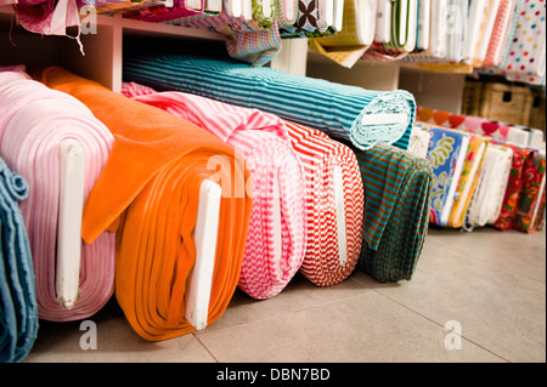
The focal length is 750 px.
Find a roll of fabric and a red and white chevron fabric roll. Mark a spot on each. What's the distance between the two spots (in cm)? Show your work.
Roll of fabric: at (282, 95), depth ≈ 119.2 cm
Red and white chevron fabric roll: at (330, 205), depth ≈ 109.5 cm
Difference in the image plane ≈ 18.8 cm
Depth difference = 119.2 - 109.5 = 9.7 cm
Straight-line distance = √(difference in the image plane² + depth difference²) = √(18.8² + 9.7²) = 21.2 cm
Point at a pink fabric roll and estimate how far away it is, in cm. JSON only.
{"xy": [264, 174], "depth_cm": 102.3}
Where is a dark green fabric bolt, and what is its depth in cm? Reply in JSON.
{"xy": [394, 211], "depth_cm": 112.9}
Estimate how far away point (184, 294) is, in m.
0.94
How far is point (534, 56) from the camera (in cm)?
170.5
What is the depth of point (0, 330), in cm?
85.1
